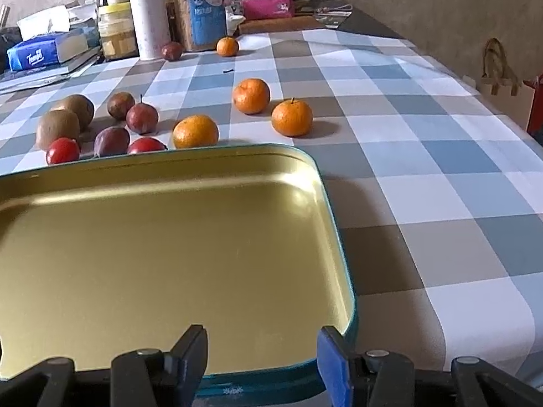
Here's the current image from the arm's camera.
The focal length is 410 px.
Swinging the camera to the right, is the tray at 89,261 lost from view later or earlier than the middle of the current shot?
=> earlier
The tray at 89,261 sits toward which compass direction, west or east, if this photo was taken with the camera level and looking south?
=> east
